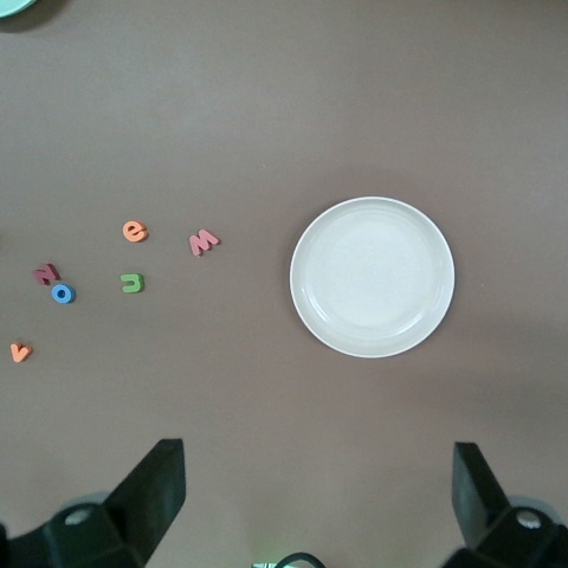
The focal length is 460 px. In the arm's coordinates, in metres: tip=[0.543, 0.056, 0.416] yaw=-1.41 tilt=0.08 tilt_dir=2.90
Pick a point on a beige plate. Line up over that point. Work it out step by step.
Beige plate: at (373, 277)
Going straight down, the gripper lands at: (351, 272)
Gap right in the image ~ 0.028 m
Gap up in the image ~ -0.008 m
Image right, in the arm's axes = (cos(yaw), sin(yaw)) = (cos(-1.41), sin(-1.41)) = (0.160, -0.987)
Image up, in the arm's axes = (-sin(yaw), cos(yaw)) = (0.987, 0.160)
Move = gap right * image right + gap up * image up = 0.028 * (0.160, -0.987) + (-0.008) * (0.987, 0.160) = (-0.003, -0.029) m
Goal = tip + move = (0.543, 0.056) + (-0.003, -0.029) = (0.540, 0.027) m
Length of the move = sqrt((-0.003)**2 + (-0.029)**2) = 0.029 m
Lined up before moving (within 0.02 m)? 0.029 >= 0.02, so no
